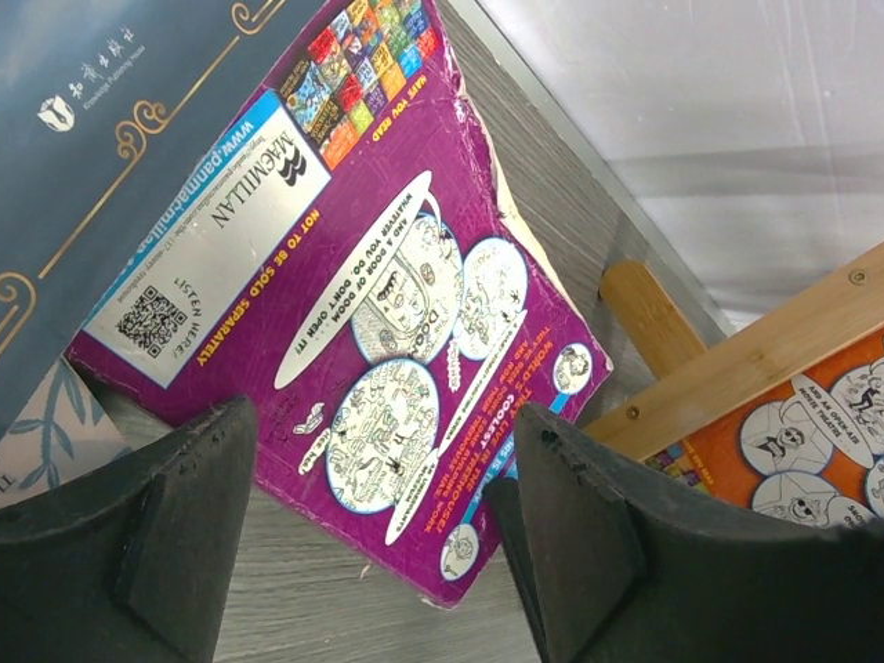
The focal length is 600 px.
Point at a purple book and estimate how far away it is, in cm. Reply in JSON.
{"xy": [336, 289], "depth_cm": 16.3}
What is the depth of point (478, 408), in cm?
22.2
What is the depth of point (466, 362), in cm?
21.0
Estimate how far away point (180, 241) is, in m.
0.129
